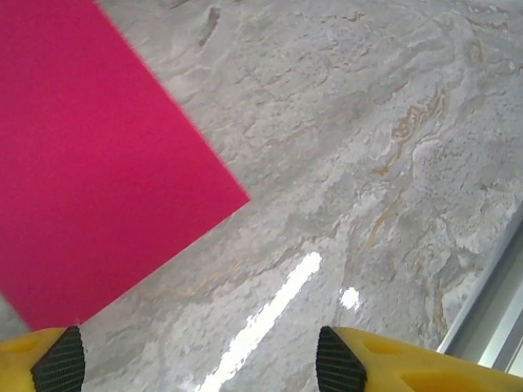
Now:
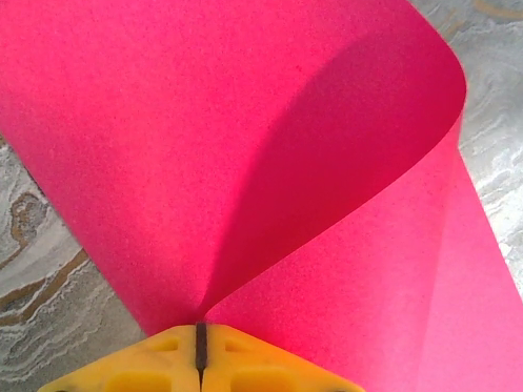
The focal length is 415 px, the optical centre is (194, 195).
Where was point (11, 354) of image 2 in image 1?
out of view
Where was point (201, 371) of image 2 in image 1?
on the gripper
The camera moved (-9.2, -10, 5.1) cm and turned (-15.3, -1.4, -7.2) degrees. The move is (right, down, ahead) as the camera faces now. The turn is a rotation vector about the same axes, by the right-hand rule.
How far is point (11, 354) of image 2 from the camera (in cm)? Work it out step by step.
Match in image 1: out of view, so can't triangulate
Estimated depth ≈ 8.5 cm
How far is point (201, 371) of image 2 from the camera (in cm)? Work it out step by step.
Match in image 1: it moves with the camera, so can't triangulate
Estimated depth ≈ 6.8 cm
